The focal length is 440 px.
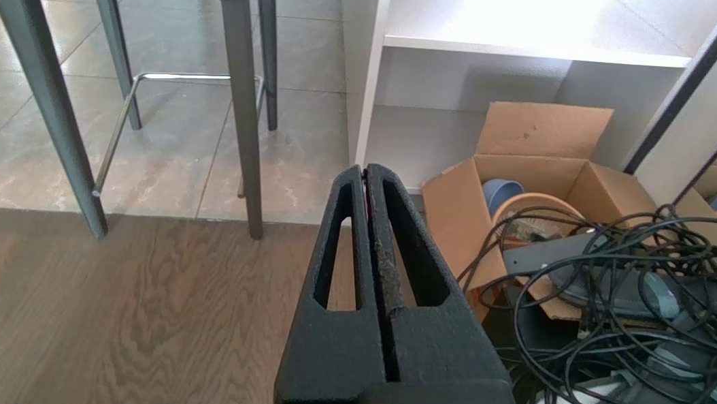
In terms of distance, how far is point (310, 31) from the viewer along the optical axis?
178.1 centimetres

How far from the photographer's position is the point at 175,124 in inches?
49.55

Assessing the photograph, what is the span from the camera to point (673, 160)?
2.844 ft

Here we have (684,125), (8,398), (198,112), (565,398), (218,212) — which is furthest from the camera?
(198,112)

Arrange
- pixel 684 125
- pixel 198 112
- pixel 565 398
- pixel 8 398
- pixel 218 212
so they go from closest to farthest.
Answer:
pixel 565 398, pixel 8 398, pixel 684 125, pixel 218 212, pixel 198 112

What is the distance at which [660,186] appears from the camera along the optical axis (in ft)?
2.94

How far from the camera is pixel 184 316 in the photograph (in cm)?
83.4

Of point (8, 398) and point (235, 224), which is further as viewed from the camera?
point (235, 224)

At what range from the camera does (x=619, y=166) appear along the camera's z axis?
975 mm

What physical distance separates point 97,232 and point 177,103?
559 mm

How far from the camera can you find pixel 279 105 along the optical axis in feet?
4.52

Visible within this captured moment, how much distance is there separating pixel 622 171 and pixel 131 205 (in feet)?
3.65

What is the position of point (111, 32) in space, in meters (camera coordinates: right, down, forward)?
(-0.603, -0.414, 1.014)

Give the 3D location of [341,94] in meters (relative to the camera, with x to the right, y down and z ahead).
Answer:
(-0.058, -0.363, 1.464)

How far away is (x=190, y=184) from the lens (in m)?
1.09

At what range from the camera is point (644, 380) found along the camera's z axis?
50.2cm

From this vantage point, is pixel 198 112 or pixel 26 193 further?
pixel 198 112

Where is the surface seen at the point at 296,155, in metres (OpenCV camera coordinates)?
(-0.173, -0.130, 1.213)

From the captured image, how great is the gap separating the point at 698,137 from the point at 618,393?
55.4cm

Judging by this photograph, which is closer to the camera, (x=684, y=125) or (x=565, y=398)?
(x=565, y=398)

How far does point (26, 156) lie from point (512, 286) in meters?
1.21

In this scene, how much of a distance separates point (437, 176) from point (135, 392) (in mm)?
747

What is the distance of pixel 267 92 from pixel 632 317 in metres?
0.97
